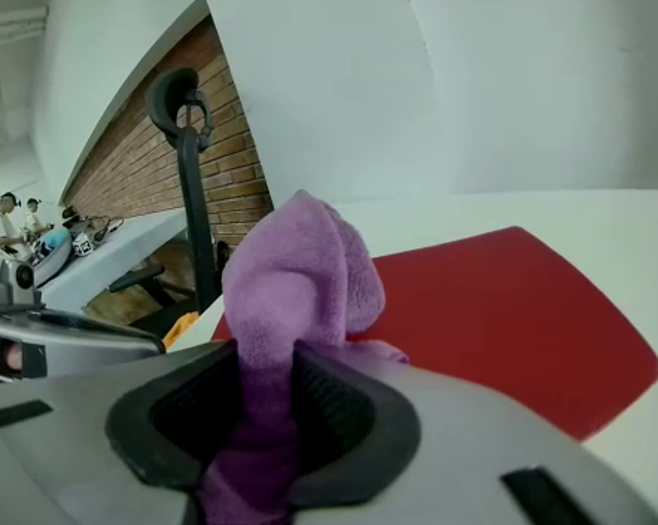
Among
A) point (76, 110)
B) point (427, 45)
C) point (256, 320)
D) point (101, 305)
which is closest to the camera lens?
point (256, 320)

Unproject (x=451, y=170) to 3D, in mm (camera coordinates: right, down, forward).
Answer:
(227, -155, 377)

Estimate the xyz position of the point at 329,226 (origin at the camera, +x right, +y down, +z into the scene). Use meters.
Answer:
(0.001, -0.016, 0.099)

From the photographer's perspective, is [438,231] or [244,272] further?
[438,231]

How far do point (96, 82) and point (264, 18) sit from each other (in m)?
1.076

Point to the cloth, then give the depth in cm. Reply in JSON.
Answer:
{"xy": [295, 272], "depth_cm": 9.6}

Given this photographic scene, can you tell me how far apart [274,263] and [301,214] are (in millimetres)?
25

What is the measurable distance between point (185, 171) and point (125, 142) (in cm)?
122.7

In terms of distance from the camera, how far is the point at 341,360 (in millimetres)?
86

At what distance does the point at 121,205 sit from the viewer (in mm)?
1244

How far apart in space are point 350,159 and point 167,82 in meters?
0.394

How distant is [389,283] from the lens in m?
0.175

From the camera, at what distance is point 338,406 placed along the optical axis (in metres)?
0.074

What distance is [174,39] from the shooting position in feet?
1.322

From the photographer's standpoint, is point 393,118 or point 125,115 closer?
point 393,118

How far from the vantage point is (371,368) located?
81 mm

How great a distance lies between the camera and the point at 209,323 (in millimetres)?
234

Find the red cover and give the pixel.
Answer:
[509, 314]

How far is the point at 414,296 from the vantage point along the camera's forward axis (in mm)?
160
